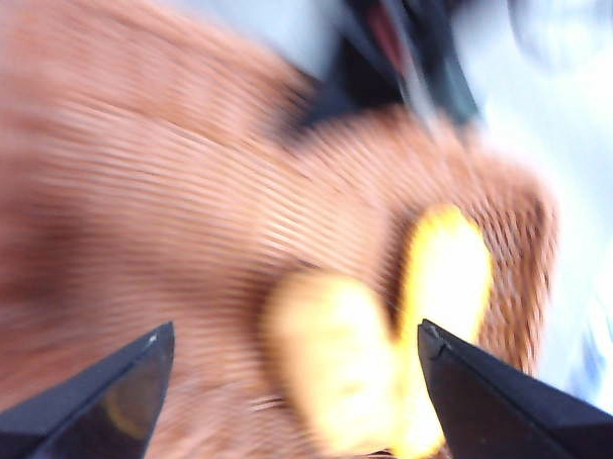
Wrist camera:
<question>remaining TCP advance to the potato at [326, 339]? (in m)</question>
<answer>0.076 m</answer>
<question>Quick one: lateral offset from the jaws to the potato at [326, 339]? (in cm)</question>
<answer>right by 1.4 cm</answer>
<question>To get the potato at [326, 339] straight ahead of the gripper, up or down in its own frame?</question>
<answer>down</answer>
